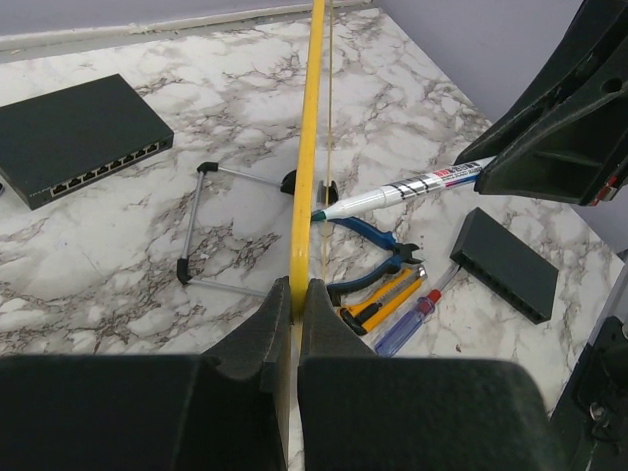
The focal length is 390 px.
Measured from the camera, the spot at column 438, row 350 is 0.463 m away.
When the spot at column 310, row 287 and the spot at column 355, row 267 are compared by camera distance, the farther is the spot at column 355, row 267.
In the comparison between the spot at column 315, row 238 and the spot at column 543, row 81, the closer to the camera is the spot at column 543, row 81.
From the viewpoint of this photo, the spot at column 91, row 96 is 0.423 m away.
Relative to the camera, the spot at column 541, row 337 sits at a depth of 0.538 m.
